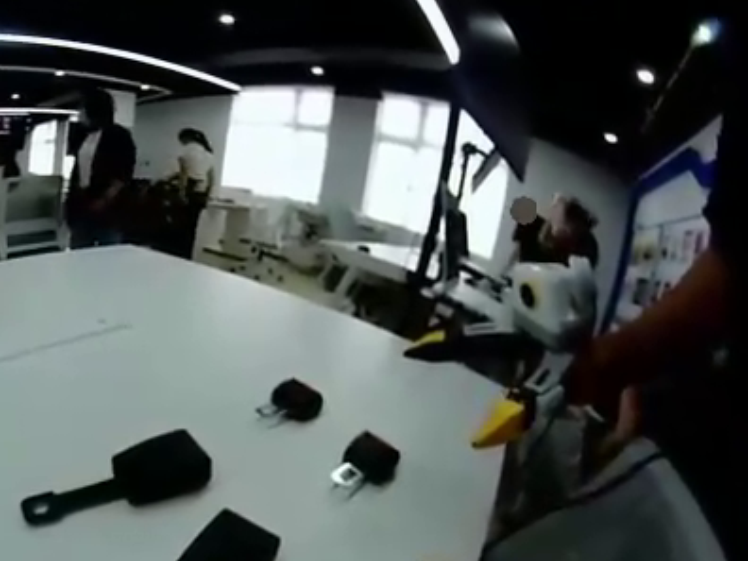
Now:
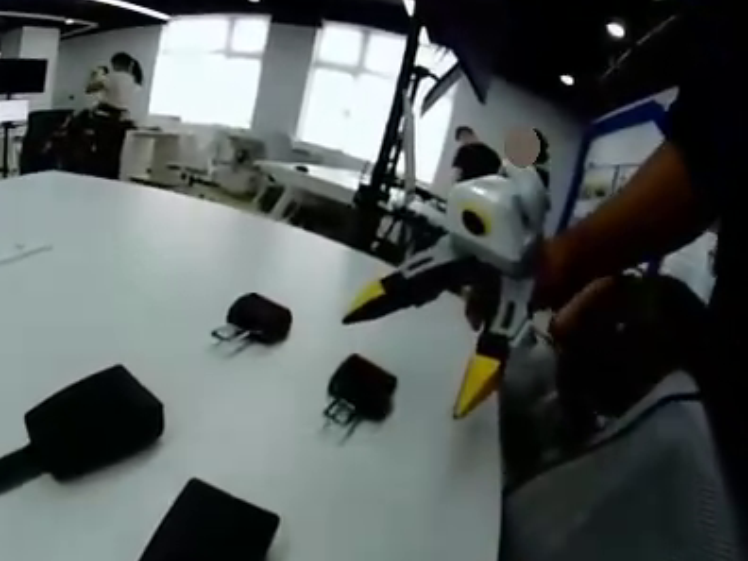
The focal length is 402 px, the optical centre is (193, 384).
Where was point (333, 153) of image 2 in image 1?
[396, 229]
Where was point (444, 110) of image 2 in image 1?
[499, 182]
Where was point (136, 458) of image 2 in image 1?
[191, 495]
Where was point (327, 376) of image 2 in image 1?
[343, 448]
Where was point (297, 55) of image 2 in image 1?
[360, 128]
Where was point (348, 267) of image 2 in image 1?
[386, 353]
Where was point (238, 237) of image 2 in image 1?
[291, 326]
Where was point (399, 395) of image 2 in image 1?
[400, 466]
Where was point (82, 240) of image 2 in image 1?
[157, 321]
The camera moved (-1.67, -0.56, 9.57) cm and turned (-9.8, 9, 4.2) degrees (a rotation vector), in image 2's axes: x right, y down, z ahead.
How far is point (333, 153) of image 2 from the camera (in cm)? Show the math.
Match in image 1: (396, 229)
Lens distortion: too large to triangulate
Depth: about 350.9 cm
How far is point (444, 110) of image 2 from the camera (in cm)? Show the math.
Match in image 1: (499, 182)
Lens distortion: too large to triangulate
Depth: about 257.7 cm
